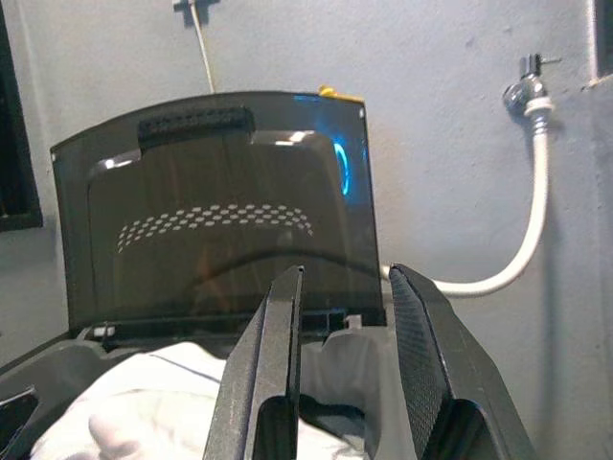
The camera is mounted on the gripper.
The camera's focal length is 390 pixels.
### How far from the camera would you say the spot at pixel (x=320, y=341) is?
46.7 cm.

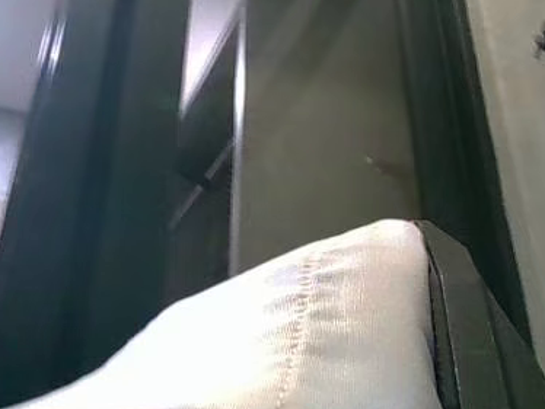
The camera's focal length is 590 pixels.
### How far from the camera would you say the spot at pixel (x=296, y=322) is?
7.6 cm.

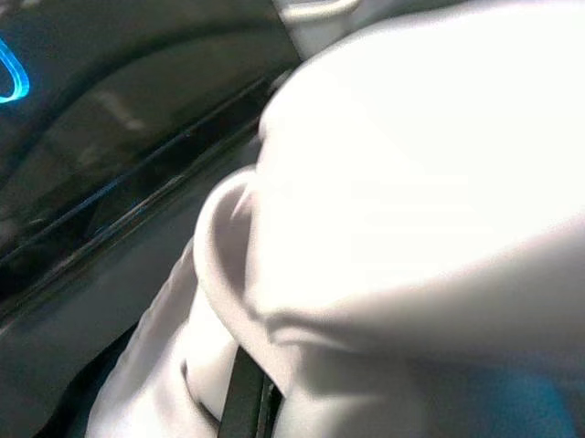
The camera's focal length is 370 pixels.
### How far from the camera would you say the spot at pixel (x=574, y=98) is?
7.6 cm.

